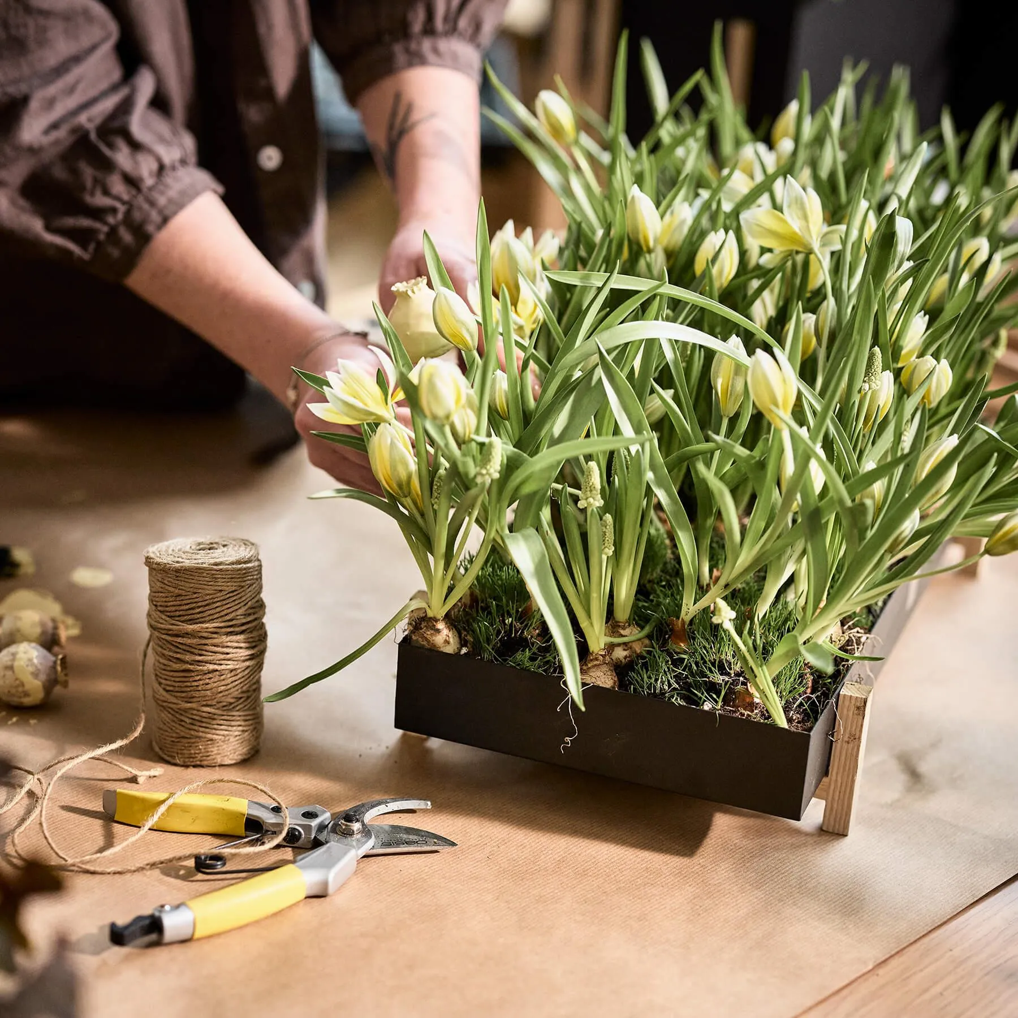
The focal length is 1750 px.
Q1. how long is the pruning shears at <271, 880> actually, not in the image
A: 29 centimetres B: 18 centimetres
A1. B

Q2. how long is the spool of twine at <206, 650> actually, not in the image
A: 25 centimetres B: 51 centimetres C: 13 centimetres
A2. C

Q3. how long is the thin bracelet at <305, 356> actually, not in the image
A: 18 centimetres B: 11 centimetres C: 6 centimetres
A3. C

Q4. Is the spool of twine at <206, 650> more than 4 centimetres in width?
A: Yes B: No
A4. A

